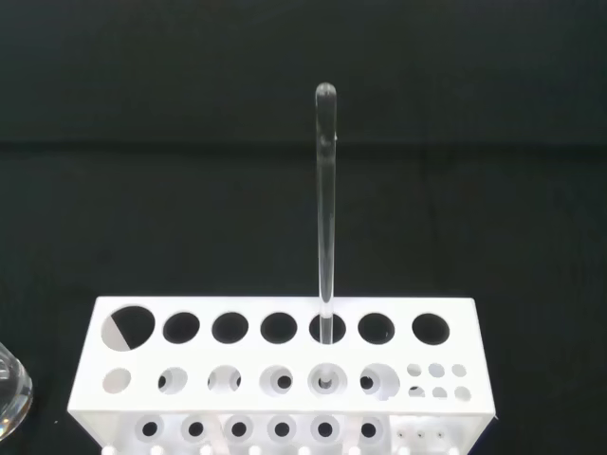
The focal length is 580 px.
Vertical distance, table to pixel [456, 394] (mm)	86
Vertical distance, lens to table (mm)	390
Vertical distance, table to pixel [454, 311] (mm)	86
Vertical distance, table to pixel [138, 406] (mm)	86
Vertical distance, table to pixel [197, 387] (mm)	86
